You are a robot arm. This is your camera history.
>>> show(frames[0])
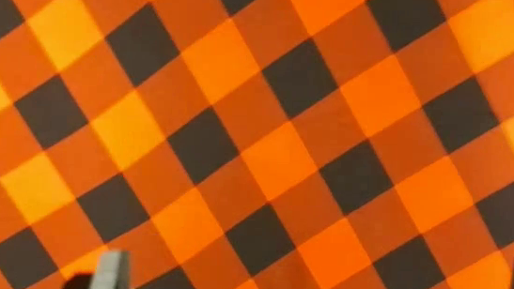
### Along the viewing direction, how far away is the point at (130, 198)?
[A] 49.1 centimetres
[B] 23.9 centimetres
[A]

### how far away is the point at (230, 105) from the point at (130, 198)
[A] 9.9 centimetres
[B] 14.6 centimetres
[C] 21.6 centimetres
[A]

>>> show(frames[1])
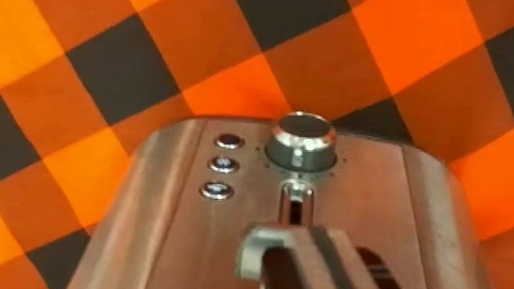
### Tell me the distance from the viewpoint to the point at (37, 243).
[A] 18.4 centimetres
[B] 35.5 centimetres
[B]

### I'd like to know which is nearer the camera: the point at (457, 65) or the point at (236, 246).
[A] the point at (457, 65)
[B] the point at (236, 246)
[B]

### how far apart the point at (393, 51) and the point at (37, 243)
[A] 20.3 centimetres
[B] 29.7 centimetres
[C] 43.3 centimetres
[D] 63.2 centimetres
[A]

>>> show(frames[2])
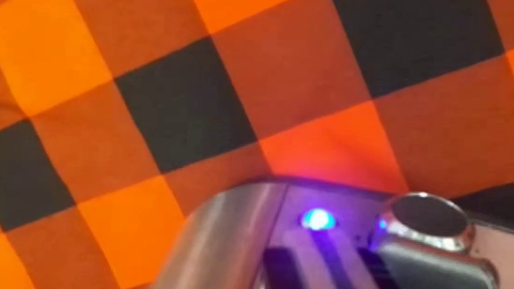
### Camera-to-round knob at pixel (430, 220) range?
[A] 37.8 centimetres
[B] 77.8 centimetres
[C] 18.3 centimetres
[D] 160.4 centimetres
[C]

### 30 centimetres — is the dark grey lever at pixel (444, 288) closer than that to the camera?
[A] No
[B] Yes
[B]

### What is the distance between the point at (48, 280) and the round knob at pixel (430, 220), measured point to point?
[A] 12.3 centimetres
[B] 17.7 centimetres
[B]

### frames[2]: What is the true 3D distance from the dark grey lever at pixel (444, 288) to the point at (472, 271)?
0.7 centimetres

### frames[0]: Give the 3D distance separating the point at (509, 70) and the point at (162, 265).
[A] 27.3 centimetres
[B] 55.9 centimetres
[A]

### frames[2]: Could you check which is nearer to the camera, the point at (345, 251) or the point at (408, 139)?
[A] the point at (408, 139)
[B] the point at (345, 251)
[B]

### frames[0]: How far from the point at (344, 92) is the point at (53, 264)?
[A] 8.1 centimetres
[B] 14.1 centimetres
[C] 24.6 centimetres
[C]

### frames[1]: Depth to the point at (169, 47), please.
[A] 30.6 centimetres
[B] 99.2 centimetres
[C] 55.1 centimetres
[A]

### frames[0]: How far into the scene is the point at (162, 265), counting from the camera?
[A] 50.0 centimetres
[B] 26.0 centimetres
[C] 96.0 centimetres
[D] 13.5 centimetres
[A]

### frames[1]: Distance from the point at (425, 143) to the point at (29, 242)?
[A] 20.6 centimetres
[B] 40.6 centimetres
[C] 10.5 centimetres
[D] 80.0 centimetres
[A]

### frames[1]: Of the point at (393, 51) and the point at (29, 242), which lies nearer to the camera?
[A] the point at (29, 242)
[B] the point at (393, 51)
[B]

